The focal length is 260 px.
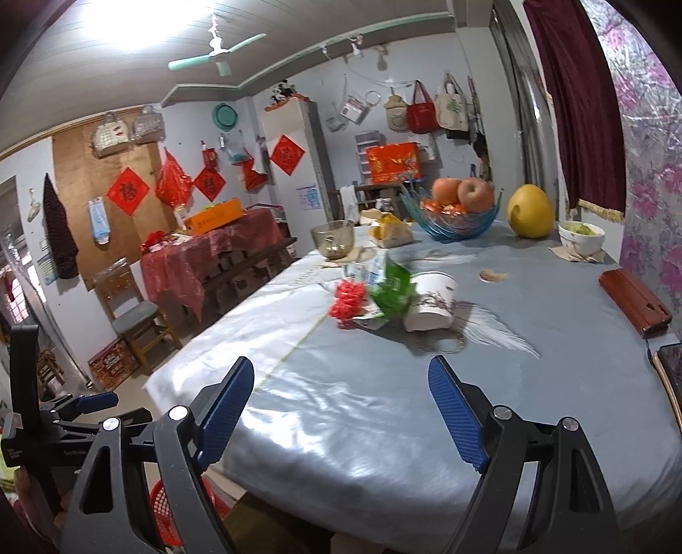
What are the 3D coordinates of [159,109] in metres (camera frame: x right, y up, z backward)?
(-1.803, 1.781, -1.609)

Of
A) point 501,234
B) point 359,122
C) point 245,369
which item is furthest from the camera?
point 359,122

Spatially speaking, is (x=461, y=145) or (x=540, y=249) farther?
(x=461, y=145)

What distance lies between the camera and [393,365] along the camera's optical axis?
0.888 ft

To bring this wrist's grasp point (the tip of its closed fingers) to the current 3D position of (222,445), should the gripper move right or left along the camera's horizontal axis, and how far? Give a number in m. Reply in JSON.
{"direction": "left", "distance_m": 0.043}

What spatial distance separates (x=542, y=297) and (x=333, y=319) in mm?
316

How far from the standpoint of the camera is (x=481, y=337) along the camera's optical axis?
27.3 cm

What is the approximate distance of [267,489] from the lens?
19.5 centimetres

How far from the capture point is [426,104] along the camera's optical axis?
5.891 feet

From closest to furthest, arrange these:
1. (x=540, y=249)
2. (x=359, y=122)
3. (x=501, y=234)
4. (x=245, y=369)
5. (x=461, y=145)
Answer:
(x=245, y=369) → (x=540, y=249) → (x=501, y=234) → (x=461, y=145) → (x=359, y=122)

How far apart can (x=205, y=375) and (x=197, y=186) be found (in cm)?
261.4

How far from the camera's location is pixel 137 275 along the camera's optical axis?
5.627 feet

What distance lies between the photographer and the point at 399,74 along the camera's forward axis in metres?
1.800

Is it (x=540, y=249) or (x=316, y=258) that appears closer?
(x=540, y=249)

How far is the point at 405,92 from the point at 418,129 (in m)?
0.445

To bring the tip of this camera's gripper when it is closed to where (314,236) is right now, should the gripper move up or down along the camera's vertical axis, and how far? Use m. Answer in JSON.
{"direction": "up", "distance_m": 0.163}

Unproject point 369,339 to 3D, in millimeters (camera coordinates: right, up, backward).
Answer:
(32, -60, -322)

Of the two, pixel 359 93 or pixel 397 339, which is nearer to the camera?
pixel 397 339

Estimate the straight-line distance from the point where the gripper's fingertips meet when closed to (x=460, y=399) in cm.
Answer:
6.2

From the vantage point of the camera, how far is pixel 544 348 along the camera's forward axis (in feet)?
0.732

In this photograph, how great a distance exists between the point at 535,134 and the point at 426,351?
2354mm

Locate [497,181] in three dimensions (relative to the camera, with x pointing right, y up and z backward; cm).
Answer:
(130.6, 93.3, -181.0)

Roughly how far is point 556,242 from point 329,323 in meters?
0.533

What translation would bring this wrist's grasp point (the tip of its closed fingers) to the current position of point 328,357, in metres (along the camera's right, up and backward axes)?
(-0.019, -0.043, -0.177)

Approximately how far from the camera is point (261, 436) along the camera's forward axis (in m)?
0.213

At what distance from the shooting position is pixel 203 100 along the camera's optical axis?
2.023m

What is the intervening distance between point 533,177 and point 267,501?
8.297 feet
